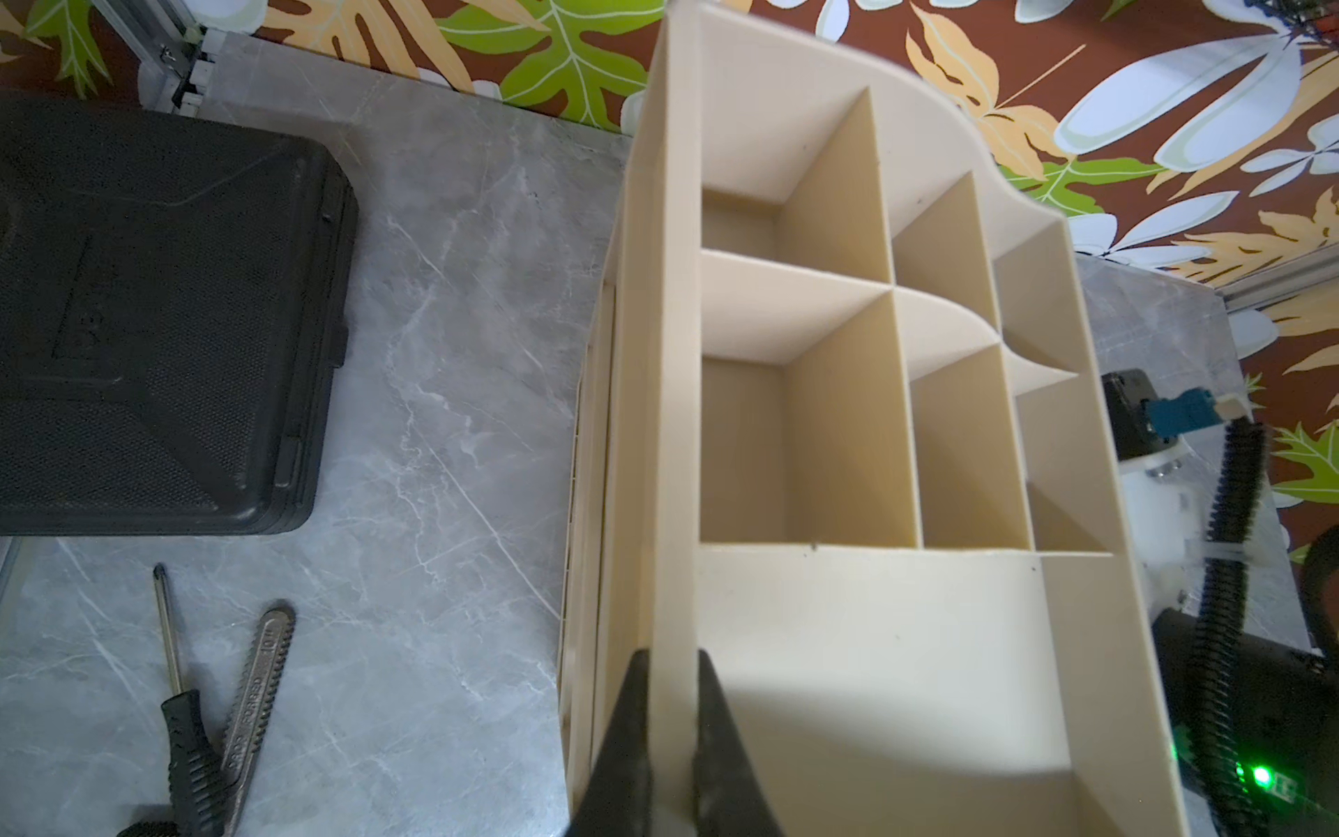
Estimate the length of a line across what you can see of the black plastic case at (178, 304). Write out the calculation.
Real span ≈ 23.0 cm
Edges: (178, 116), (178, 533)
Apparent span = 533 − 116 = 417 px
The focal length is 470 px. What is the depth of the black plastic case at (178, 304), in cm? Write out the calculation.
Depth = focal length × real span / apparent span = 470 × 23.0 / 417 = 25.9 cm
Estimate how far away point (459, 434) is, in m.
0.342
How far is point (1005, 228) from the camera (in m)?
0.166
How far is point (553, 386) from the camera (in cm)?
36.7
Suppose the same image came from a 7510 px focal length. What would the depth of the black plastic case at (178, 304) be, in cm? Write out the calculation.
Depth = focal length × real span / apparent span = 7510 × 23.0 / 417 = 414.2 cm
